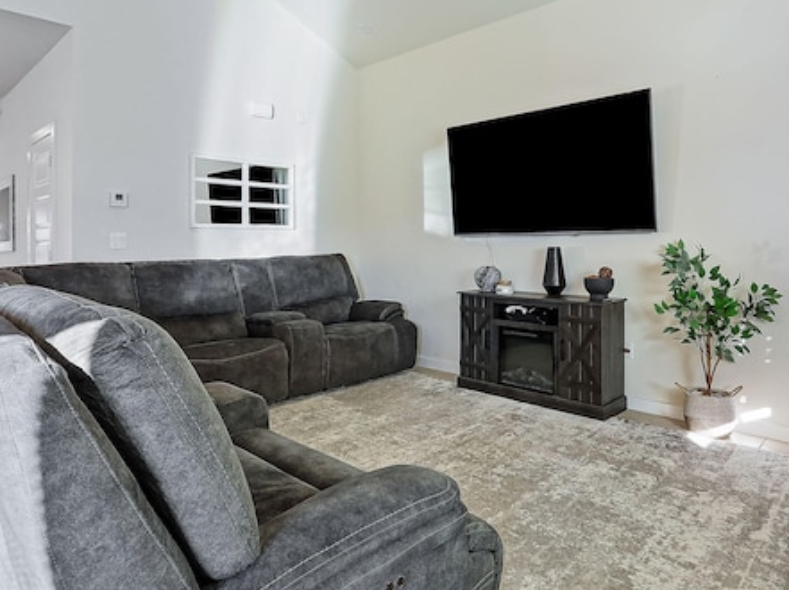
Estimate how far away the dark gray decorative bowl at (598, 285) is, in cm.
374.2
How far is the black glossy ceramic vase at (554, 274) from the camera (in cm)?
398.6
